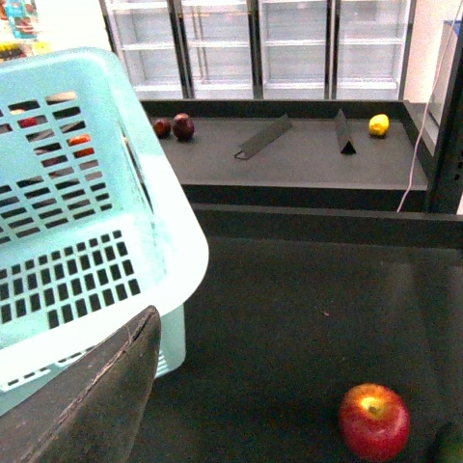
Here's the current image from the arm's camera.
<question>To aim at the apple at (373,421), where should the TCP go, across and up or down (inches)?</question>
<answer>3.5 to the right, 12.8 down</answer>
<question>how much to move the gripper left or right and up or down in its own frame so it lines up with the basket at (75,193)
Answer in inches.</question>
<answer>9.5 to the left, 3.9 down</answer>
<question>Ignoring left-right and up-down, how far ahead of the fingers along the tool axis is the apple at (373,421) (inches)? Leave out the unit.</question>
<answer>7.5</answer>
